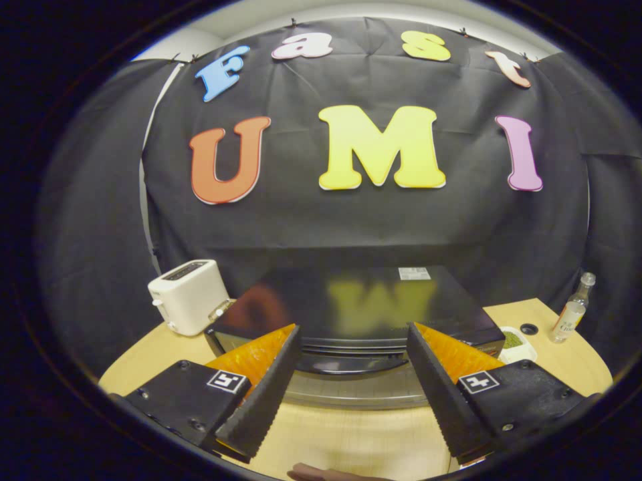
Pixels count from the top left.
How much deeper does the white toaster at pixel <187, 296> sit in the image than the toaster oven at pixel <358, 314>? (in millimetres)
206 millimetres.

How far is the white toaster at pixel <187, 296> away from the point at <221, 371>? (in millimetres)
469 millimetres.

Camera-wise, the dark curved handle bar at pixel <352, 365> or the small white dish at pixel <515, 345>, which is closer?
The dark curved handle bar.

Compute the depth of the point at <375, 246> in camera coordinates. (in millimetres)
569 millimetres.

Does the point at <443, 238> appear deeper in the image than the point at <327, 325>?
Yes.

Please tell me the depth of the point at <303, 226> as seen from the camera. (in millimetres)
605 millimetres.

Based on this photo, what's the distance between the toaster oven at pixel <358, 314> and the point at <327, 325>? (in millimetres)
40 millimetres.

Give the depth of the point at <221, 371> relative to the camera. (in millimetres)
72 millimetres.

